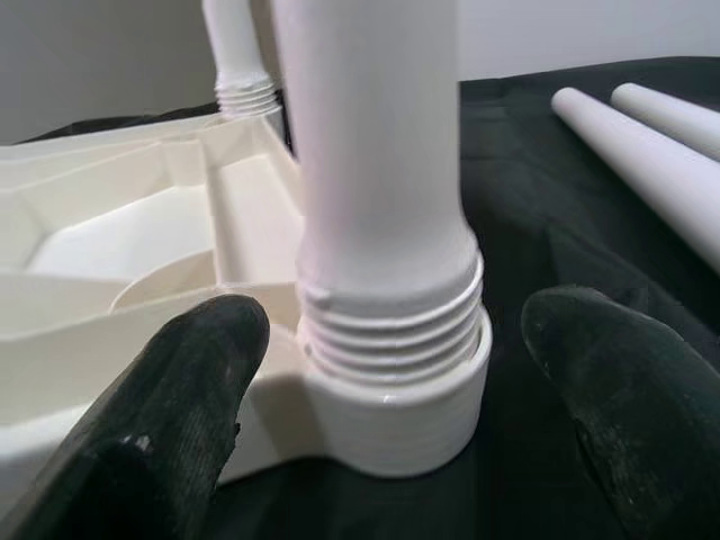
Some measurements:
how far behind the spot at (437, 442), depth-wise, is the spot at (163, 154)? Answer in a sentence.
The spot at (163, 154) sits deeper in the scene than the spot at (437, 442), by 21.0 cm.
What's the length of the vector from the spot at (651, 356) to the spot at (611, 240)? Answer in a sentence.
As the crow flies, the spot at (651, 356) to the spot at (611, 240) is 13.9 cm.
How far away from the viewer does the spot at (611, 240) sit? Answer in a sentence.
The camera sees the spot at (611, 240) at a depth of 18.9 cm.
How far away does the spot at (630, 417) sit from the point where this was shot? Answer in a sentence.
Relative to the camera, the spot at (630, 417) sits at a depth of 6.7 cm.
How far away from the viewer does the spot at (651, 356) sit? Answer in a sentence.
From where the picture was taken, the spot at (651, 356) is about 6.6 cm away.
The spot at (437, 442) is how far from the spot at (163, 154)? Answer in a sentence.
distance from the spot at (163, 154) to the spot at (437, 442) is roughly 28.9 cm
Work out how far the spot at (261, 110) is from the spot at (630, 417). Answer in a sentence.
The straight-line distance between the spot at (261, 110) and the spot at (630, 417) is 37.2 cm.
